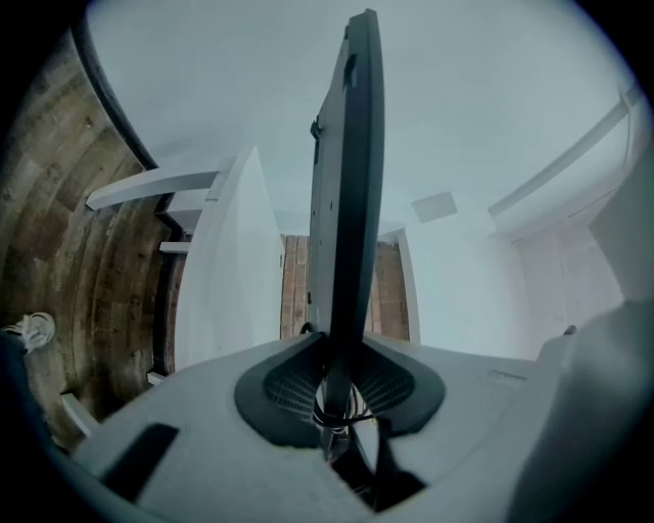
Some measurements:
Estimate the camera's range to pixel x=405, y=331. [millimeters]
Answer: Approx. 841 mm
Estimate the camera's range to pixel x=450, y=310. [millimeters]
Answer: Approx. 750 mm
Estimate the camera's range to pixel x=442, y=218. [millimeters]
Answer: Approx. 859 mm
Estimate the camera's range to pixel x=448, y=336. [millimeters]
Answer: Approx. 704 mm
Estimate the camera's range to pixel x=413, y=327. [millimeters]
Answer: Approx. 769 mm
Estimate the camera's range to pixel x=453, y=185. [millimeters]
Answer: Approx. 698 mm
